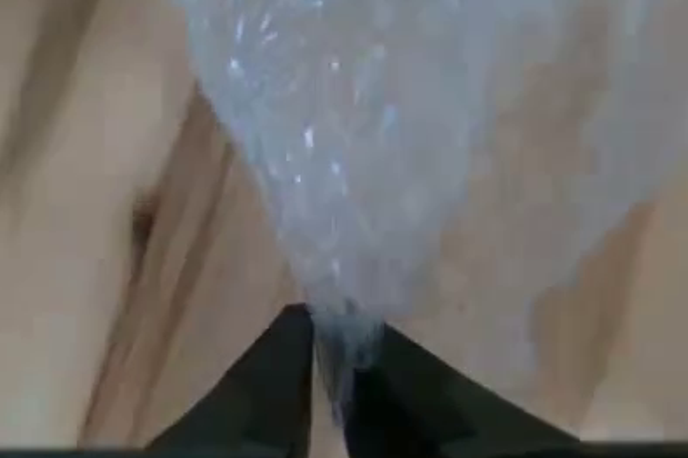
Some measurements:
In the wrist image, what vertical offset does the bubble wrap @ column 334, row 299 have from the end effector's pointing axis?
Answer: 0.5 centimeters up
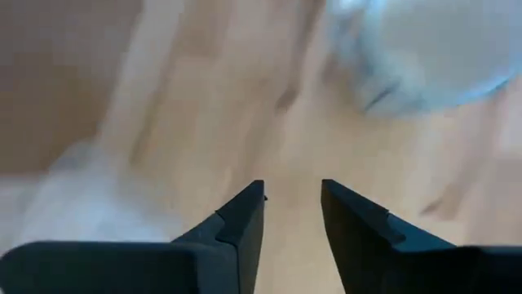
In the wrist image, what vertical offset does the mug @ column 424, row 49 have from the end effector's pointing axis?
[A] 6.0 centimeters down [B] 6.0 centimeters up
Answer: B
